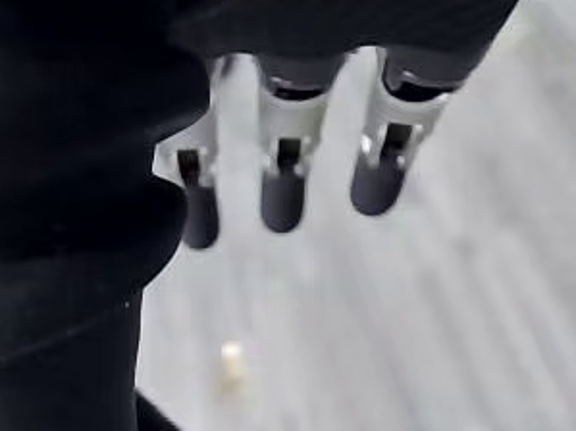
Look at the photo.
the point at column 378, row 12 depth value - 81 mm
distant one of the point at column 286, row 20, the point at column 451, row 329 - The point at column 451, row 329
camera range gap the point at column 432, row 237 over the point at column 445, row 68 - 817 mm
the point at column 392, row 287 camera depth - 983 mm
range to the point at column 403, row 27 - 85 mm
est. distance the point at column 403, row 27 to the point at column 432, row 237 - 874 mm
